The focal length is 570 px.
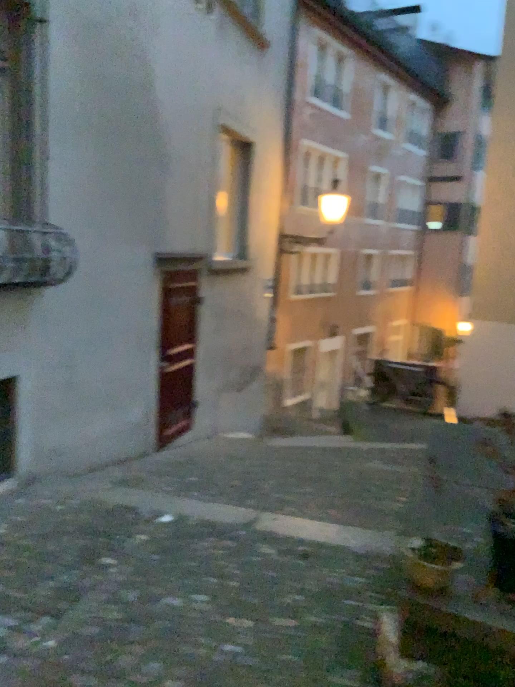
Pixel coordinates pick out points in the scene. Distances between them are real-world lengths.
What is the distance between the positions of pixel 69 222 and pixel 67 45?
1185mm

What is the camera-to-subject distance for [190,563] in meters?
3.04

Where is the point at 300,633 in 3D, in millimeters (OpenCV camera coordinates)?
(183, 1235, 2389)

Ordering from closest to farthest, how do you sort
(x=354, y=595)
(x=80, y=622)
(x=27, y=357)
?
(x=80, y=622) → (x=354, y=595) → (x=27, y=357)

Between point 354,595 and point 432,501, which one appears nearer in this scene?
point 432,501

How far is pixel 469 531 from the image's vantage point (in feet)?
6.77

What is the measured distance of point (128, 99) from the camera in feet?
14.8

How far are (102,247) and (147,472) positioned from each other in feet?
6.21

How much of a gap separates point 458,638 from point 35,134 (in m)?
3.80

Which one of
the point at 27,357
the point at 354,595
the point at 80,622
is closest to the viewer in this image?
the point at 80,622

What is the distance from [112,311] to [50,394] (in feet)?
2.81

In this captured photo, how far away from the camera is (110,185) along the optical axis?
14.7 ft

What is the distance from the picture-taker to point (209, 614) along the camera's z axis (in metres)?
2.49

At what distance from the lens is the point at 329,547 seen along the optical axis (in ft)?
11.3

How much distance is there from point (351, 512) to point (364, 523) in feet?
0.99

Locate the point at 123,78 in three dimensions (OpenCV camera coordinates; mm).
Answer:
(-1023, -1984, 4422)

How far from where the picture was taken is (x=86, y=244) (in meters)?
4.38

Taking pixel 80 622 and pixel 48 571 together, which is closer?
pixel 80 622

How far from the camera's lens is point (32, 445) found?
14.1 feet

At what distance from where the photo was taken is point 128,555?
3.07 m

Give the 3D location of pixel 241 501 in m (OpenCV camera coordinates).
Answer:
(-0.12, 1.28, 4.44)

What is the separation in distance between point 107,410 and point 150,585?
90.5 inches
